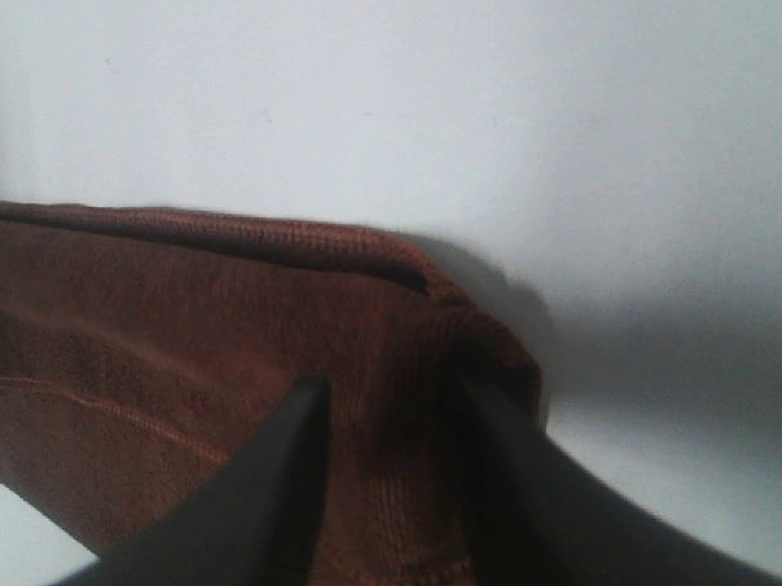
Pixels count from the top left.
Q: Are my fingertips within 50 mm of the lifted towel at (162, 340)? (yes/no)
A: No
